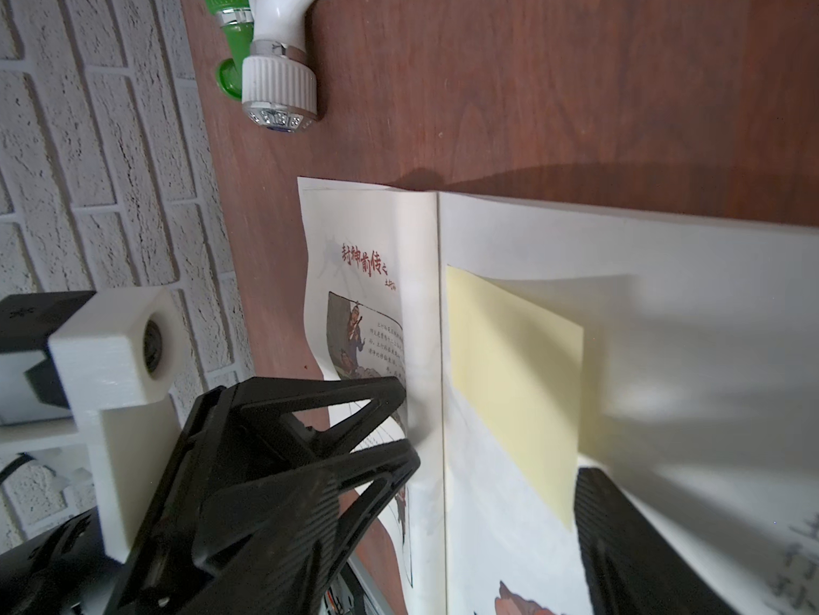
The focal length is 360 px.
### Determine the left-right offset of the sticky note near x=516, y=349 from the fingertips. Answer in a sentence.
That's 19 mm to the right.

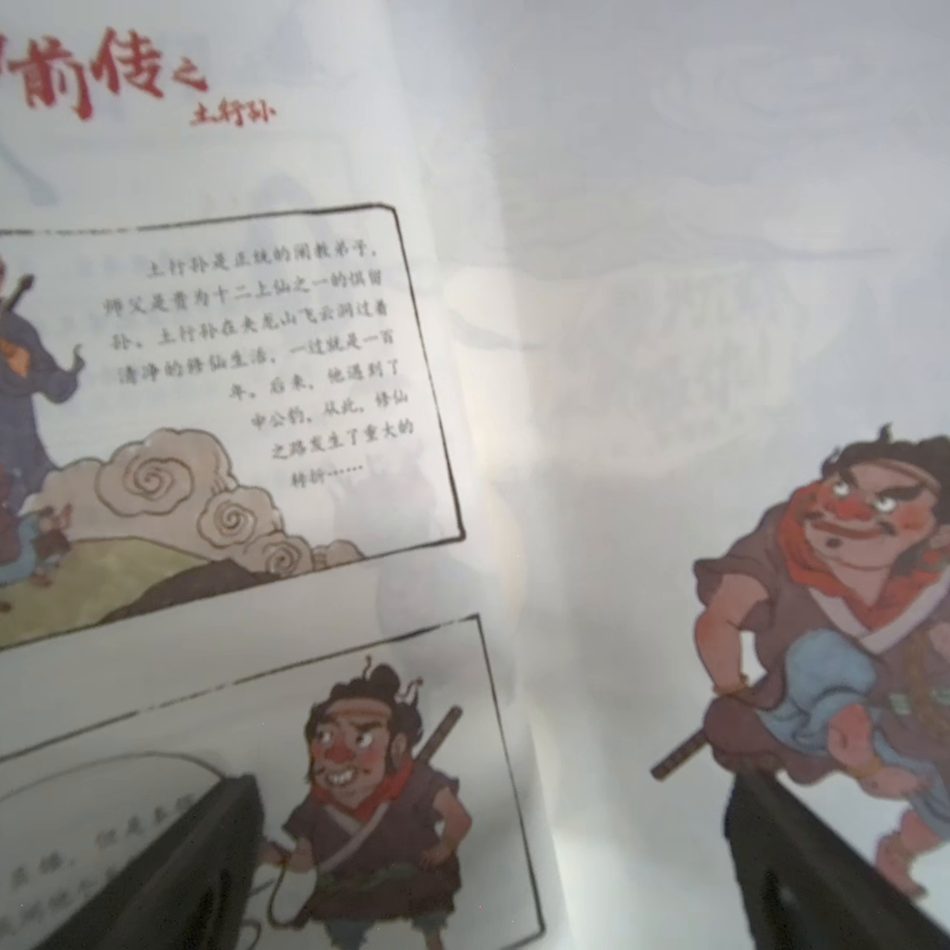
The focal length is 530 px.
### Determine the left-right offset of the book near x=460, y=417 from the fingertips. Answer in a sentence.
That's 10 mm to the left.

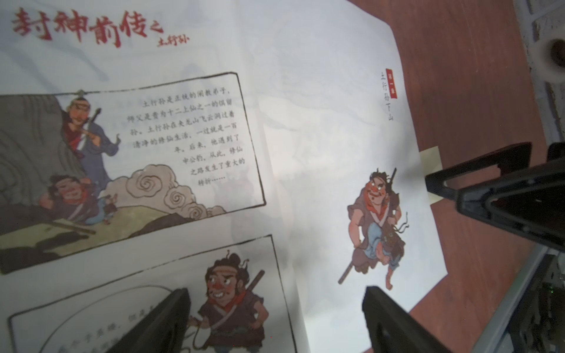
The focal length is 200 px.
### Determine the left-right offset of the book near x=210, y=163 from the fingertips. Answer in a sentence.
That's 37 mm to the left.

